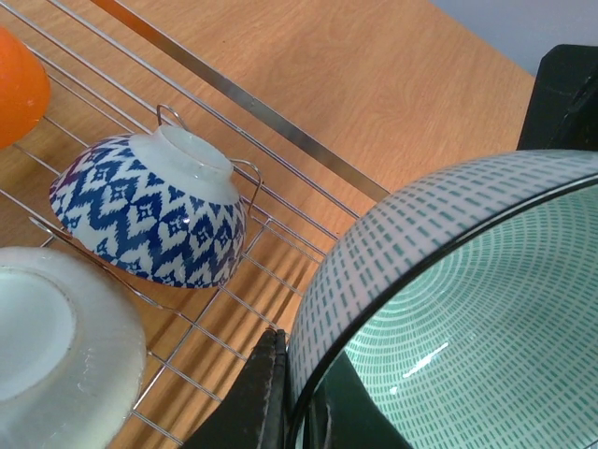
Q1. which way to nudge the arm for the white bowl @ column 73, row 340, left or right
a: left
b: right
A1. a

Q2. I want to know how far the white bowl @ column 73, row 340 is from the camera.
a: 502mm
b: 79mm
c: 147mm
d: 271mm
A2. c

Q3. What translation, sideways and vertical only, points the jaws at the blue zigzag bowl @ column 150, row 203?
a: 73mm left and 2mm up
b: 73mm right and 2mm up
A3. a

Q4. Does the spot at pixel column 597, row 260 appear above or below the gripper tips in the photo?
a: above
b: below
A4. a

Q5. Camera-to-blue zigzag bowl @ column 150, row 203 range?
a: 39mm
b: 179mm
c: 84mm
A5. b

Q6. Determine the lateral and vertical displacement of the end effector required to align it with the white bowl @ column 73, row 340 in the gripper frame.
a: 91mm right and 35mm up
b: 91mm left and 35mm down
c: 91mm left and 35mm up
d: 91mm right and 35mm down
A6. b

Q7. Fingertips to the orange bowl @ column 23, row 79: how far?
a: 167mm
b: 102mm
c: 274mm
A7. c

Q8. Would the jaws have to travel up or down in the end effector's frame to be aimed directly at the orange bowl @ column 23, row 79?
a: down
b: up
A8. b

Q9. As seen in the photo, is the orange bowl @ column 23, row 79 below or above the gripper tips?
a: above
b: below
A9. a

